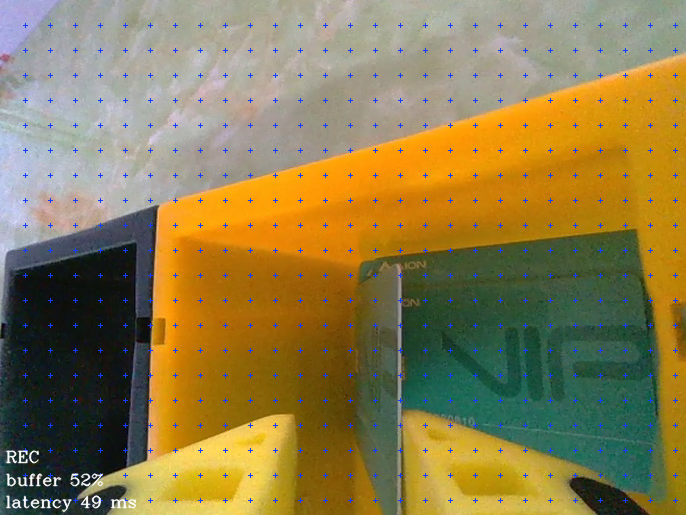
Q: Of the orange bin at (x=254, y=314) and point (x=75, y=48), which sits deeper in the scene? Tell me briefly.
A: It's point (x=75, y=48).
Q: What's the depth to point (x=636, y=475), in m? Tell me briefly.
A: Looks like 0.112 m.
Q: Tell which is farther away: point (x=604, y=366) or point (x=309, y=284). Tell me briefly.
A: Point (x=309, y=284) sits farther back.
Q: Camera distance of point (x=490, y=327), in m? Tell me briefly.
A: That's 0.136 m.
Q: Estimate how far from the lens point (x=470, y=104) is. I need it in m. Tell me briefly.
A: About 0.156 m.
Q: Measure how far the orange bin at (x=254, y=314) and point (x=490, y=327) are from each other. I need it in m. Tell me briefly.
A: I'd say 0.071 m.
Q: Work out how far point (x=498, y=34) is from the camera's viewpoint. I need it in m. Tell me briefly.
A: Around 0.152 m.
